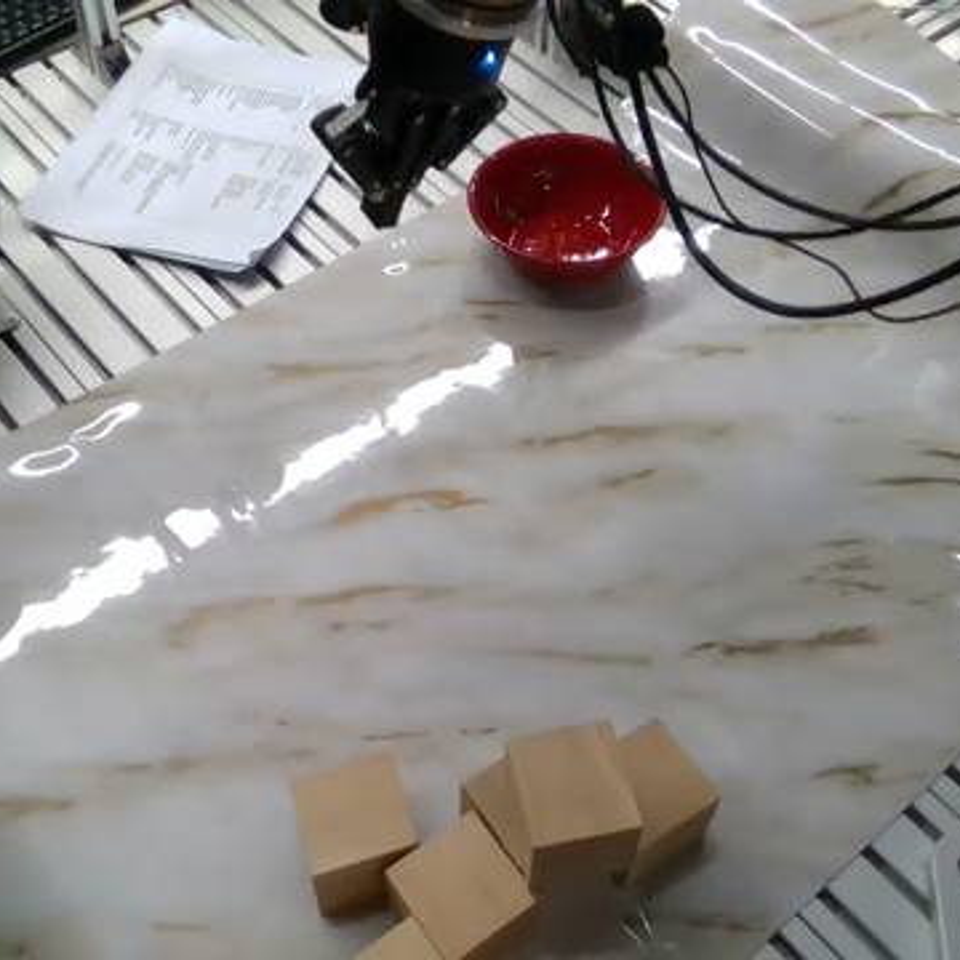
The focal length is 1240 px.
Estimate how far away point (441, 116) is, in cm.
68.7
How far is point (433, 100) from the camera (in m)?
0.680
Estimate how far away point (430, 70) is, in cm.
62.8
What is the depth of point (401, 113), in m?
0.671
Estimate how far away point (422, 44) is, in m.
0.616
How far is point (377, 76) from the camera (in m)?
0.645
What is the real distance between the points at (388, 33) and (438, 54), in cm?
2.9
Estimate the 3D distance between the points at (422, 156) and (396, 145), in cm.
3.1
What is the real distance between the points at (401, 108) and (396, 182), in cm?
6.4
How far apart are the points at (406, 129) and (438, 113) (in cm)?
2.5
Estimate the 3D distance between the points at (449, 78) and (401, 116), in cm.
5.0
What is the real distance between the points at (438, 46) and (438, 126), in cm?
8.1
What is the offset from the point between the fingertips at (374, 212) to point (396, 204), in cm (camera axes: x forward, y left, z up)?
-1.6, -1.4, 0.1
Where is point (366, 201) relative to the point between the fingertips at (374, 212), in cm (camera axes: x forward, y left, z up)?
-2.2, 0.3, 0.2
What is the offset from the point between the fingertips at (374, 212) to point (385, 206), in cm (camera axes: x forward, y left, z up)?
-2.1, -0.8, -0.1
